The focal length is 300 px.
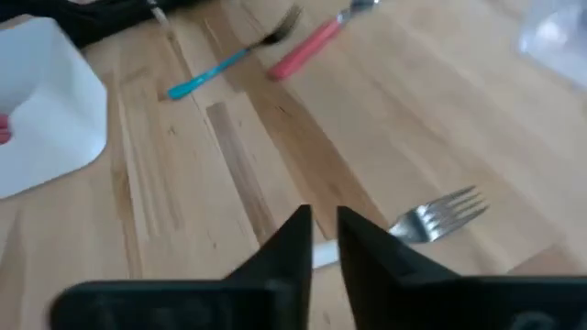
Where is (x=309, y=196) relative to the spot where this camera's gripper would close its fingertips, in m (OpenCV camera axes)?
(-0.002, 0.006, 0.120)

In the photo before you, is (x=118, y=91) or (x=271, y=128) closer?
(x=271, y=128)

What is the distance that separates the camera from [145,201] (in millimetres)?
254

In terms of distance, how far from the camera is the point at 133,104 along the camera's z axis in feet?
1.07

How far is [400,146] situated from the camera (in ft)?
0.78

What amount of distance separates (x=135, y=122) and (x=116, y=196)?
0.287 ft

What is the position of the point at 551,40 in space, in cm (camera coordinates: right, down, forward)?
(22.6, -11.1, 26.3)

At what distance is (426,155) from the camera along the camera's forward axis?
230mm

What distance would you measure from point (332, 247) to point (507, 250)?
110 millimetres

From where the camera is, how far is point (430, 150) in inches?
9.11

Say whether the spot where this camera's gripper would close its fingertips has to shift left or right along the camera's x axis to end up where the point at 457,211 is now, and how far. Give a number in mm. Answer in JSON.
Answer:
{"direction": "right", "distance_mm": 98}

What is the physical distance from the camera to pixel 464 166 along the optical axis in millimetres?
219

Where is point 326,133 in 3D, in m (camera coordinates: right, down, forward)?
(0.024, -0.027, 0.258)

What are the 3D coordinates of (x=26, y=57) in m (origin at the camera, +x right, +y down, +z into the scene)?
(-0.280, -0.110, 0.302)

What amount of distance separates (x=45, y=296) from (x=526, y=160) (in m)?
0.37

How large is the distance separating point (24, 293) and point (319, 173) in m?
0.25

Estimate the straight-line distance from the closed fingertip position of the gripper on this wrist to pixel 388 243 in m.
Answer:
0.04

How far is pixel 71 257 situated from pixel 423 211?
275 millimetres

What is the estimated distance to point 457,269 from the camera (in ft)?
0.60

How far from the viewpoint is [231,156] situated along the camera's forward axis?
26.3 centimetres

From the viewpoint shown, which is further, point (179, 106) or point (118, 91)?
point (118, 91)

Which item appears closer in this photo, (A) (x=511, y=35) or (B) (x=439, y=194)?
(B) (x=439, y=194)

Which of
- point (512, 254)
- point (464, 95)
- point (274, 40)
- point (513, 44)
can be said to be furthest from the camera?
point (274, 40)

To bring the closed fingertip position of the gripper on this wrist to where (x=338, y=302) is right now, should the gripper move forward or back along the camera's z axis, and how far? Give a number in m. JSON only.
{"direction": "forward", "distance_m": 0.077}

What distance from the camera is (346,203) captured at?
0.725 ft

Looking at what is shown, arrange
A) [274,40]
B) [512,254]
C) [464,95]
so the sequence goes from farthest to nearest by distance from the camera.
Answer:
[274,40], [464,95], [512,254]

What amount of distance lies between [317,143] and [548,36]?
0.23m
